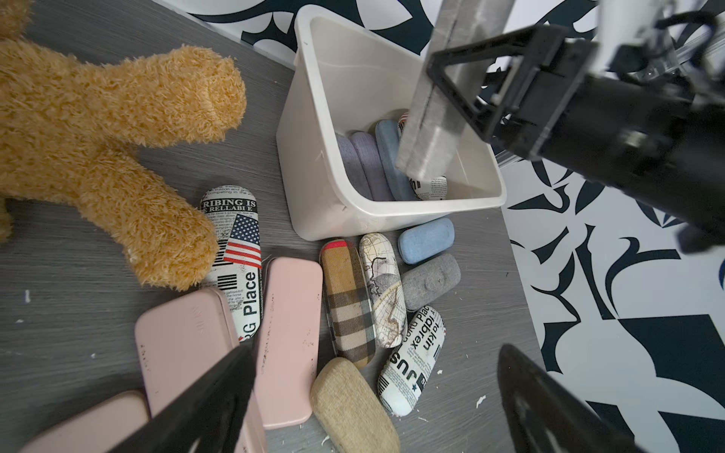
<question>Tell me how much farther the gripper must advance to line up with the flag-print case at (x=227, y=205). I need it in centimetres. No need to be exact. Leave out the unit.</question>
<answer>20</answer>
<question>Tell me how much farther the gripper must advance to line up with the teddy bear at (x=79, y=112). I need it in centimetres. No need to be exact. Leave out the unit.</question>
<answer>15</answer>
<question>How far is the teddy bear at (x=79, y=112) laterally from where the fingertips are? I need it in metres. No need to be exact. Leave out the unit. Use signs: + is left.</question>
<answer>0.23</answer>
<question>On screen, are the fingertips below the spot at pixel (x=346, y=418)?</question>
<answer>no</answer>
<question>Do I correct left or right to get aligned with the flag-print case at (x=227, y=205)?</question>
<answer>left</answer>
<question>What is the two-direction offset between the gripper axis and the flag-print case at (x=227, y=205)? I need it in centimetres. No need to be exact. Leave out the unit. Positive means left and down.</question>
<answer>(16, 3)</answer>
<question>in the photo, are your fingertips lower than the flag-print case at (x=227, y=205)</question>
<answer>yes</answer>
